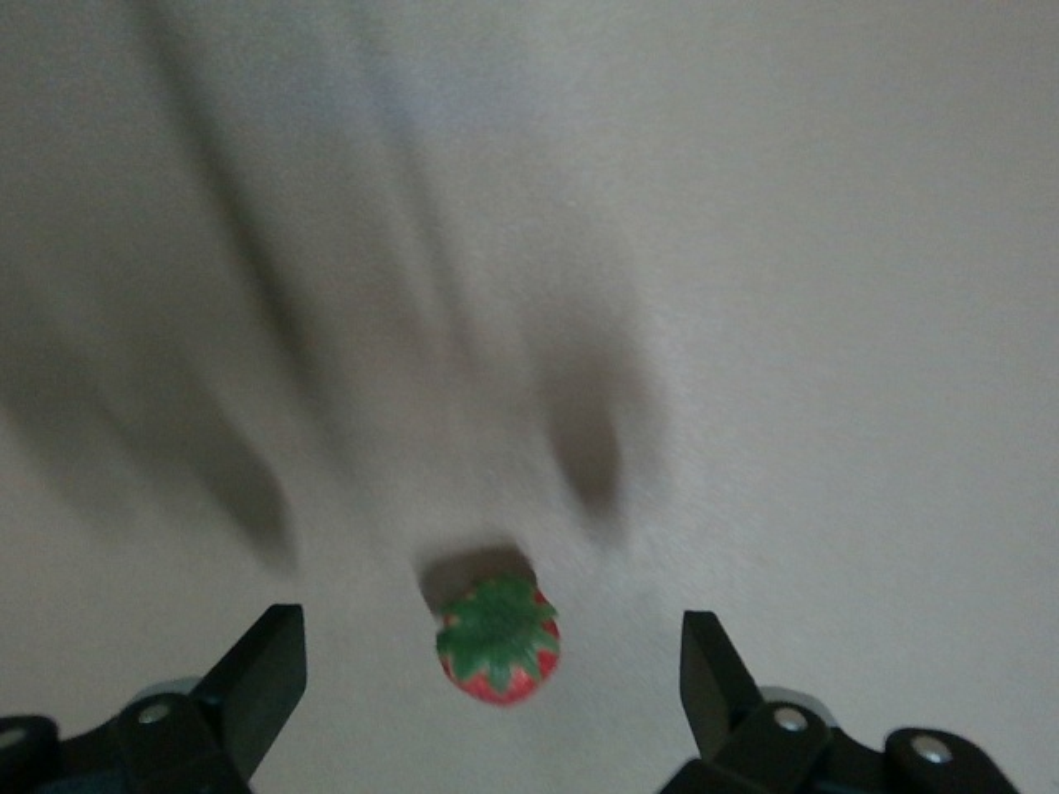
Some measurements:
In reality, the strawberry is 31 millimetres wide.
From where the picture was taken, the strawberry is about 164 millimetres away.
